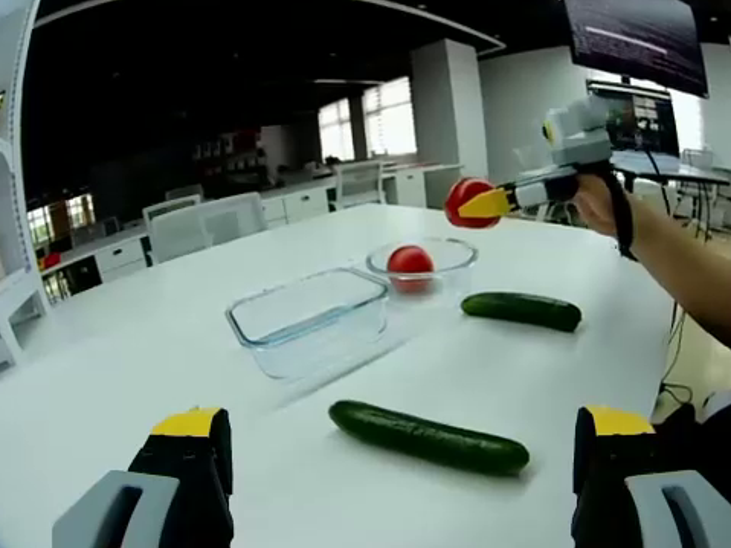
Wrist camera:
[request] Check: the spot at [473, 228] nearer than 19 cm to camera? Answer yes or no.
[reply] No
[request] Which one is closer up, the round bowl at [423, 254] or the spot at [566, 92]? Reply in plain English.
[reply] The round bowl at [423, 254] is nearer.
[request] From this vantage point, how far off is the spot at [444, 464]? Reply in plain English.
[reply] The spot at [444, 464] sits about 21.1 cm away.
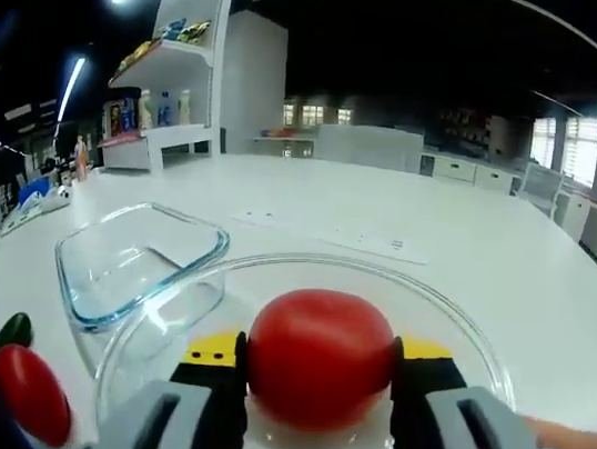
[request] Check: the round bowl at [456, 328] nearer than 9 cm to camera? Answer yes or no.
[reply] No
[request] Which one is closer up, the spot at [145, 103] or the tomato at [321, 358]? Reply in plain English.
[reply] The tomato at [321, 358] is nearer.
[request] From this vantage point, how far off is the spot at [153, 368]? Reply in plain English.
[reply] The spot at [153, 368] sits about 11.7 cm away.
